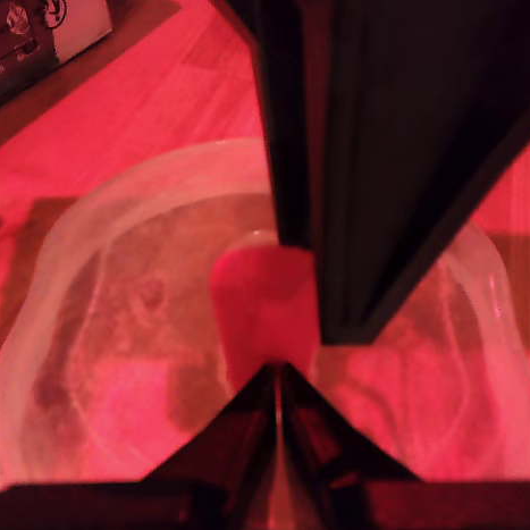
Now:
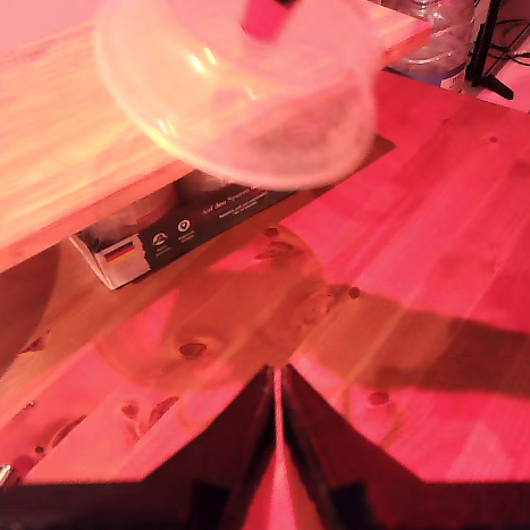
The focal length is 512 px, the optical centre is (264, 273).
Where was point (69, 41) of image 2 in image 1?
out of view
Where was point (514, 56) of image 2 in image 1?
out of view
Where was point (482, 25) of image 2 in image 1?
out of view
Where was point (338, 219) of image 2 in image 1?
[95, 146]
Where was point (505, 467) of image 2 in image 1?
out of view
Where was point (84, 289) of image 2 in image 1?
out of view
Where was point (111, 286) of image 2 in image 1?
out of view
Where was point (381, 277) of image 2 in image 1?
[203, 247]
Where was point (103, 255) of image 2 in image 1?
out of view
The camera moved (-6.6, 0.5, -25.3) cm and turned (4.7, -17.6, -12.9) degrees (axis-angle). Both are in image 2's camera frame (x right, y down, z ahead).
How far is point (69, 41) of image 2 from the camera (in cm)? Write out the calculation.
In image 1: out of view, so can't triangulate
Depth by eye ~ 52.8 cm
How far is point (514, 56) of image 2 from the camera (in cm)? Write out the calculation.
In image 1: out of view, so can't triangulate
Depth by eye ~ 130.7 cm
